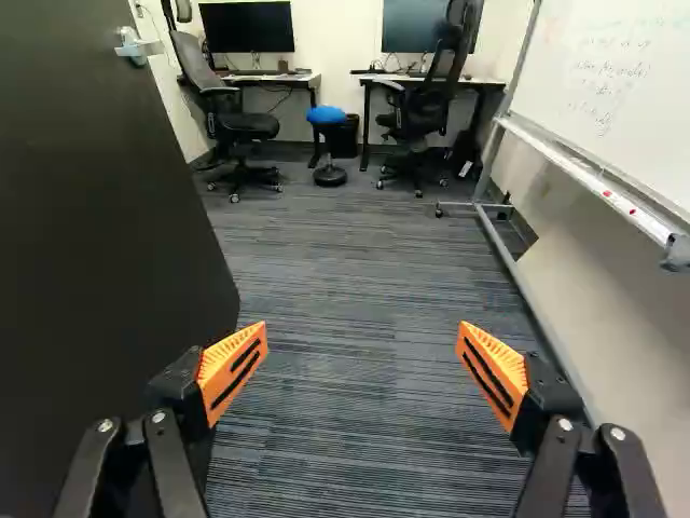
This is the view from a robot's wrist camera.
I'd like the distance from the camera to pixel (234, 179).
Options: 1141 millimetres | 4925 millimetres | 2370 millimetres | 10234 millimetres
2370 millimetres
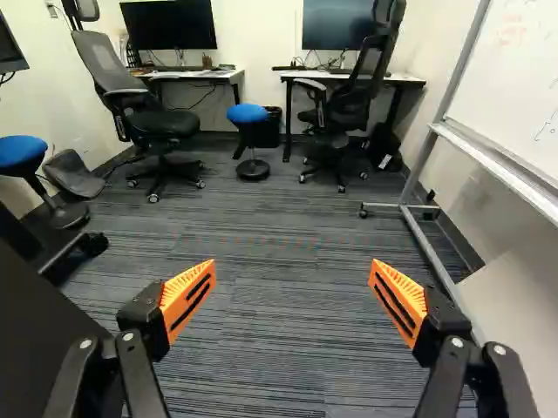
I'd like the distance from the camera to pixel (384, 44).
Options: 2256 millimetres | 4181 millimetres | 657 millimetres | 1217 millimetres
1217 millimetres
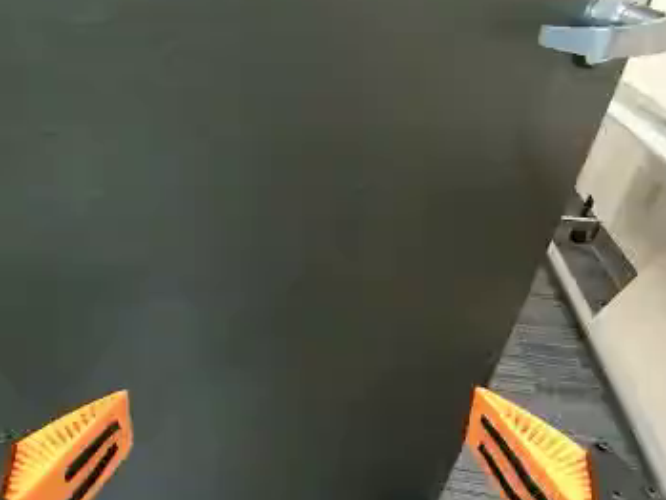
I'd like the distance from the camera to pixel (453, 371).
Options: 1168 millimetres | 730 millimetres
730 millimetres
